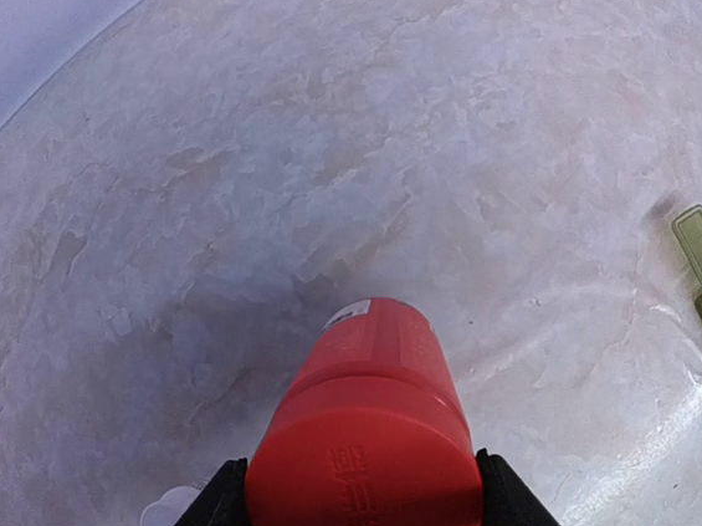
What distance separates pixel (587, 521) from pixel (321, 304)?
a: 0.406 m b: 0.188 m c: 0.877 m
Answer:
b
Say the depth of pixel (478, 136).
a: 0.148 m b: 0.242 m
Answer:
b
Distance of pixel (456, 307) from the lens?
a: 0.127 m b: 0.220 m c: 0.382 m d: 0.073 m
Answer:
b
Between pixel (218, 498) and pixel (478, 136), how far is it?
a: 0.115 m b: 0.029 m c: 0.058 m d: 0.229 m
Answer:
d
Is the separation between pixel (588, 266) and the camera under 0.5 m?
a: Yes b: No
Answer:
a
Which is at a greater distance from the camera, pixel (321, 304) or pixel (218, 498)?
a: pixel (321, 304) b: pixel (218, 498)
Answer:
a
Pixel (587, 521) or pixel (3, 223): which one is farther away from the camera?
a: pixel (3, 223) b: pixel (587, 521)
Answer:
a
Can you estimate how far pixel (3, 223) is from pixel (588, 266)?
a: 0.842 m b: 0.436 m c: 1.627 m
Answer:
b
